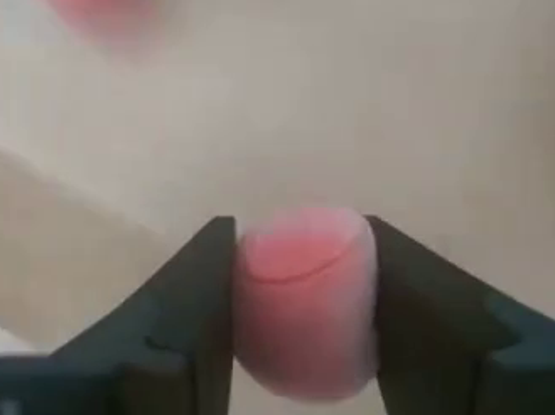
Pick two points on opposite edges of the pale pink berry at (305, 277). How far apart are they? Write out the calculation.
Real span: about 3.1 cm
Edge pixels: (305, 208), (305, 400)
Apparent span = 400 - 208 = 192 px
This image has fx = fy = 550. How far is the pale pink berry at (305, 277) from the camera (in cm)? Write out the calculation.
Distance = focal length * real span / apparent span = 550 * 3.1 / 192 = 8.9 cm
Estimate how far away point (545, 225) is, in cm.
16.0
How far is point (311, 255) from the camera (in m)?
0.085
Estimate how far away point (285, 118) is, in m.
0.169
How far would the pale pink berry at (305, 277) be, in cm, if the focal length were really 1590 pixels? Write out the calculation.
Distance = focal length * real span / apparent span = 1590 * 3.1 / 192 = 25.7 cm
